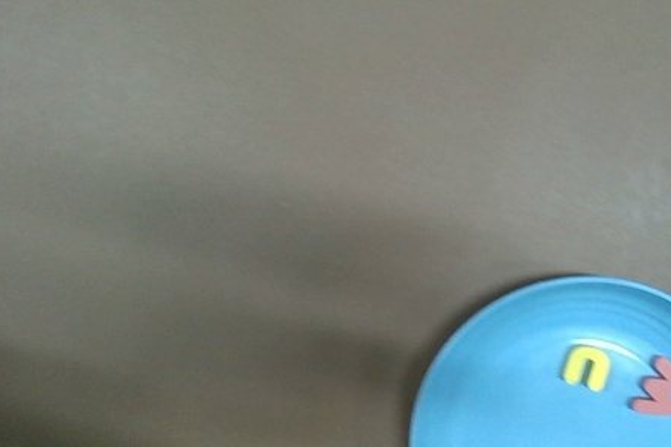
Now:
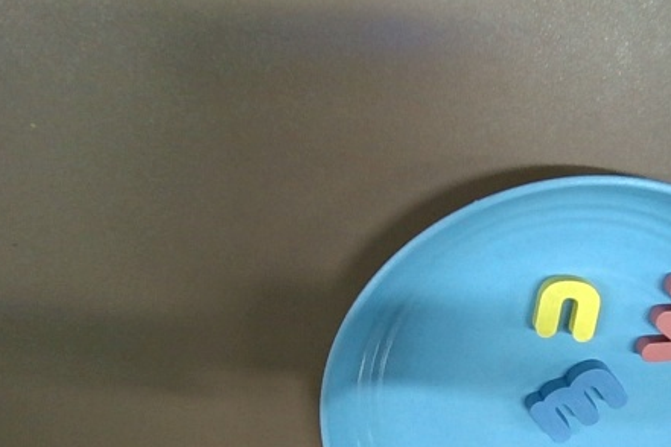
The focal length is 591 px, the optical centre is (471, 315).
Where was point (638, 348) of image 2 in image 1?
[632, 405]
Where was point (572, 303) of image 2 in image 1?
[591, 363]
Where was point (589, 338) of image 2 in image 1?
[600, 389]
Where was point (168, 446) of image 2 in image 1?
[293, 431]
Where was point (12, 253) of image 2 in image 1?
[240, 279]
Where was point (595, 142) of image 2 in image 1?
[615, 264]
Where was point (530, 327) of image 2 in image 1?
[560, 377]
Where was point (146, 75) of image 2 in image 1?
[357, 188]
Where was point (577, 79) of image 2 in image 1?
[607, 226]
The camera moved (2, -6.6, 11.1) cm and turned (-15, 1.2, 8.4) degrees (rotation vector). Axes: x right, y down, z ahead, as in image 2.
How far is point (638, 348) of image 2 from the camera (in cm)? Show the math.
Match in image 1: (632, 405)
Lens distortion: small
Without the rotation = (632, 405) rotated by (15, -1.2, -8.4) degrees = (619, 226)
Parallax in y = 226 - 348 = -122 px
Pixels from centre = 226 - 315 = -89 px
Depth = (focal length * move down - pixels from centre * move ahead) / parallax = (591 * (-6.6) - (-89) * 11.1) / (-122) = (-3900.6 - (-987.9)) / (-122) = -2912.7 / (-122) = 23.9 cm
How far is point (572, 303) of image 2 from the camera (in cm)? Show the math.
Match in image 1: (591, 363)
Lens distortion: small
Without the rotation = (591, 363) rotated by (15, -1.2, -8.4) degrees = (574, 190)
Parallax in y = 190 - 303 = -113 px
Pixels from centre = 190 - 315 = -125 px
Depth = (focal length * move down - pixels from centre * move ahead) / parallax = (591 * (-6.6) - (-125) * 11.1) / (-113) = (-3900.6 - (-1387.5)) / (-113) = -2513.1 / (-113) = 22.2 cm
